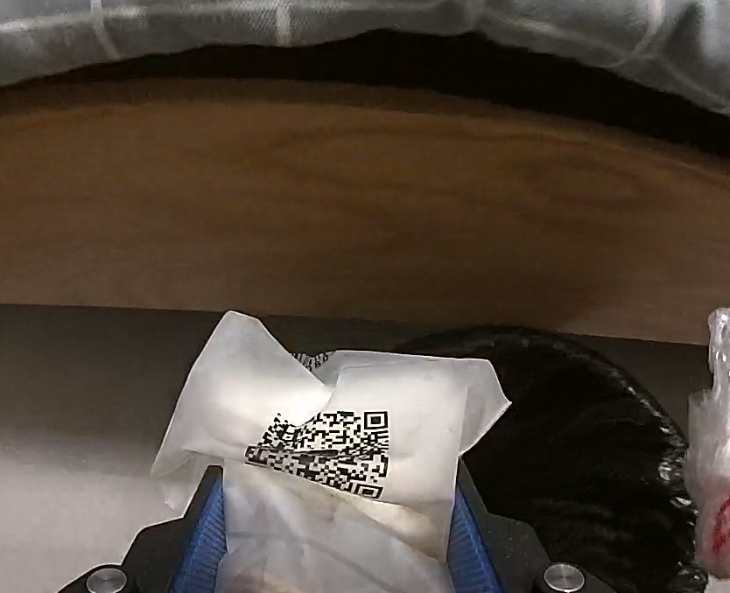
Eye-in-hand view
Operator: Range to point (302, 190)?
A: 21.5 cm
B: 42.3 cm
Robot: A
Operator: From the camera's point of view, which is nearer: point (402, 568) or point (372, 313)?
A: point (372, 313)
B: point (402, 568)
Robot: B
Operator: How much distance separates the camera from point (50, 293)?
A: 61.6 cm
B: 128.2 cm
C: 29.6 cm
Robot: C
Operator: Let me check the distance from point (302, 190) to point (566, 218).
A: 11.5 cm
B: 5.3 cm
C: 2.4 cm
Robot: A
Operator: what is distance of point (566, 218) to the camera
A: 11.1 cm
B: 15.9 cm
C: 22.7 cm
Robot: C
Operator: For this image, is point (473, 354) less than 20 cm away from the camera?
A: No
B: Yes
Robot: A
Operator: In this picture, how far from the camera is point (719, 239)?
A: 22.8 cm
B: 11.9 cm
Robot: A
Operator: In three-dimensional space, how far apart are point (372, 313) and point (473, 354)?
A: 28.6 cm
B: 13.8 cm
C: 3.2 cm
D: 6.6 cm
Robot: D
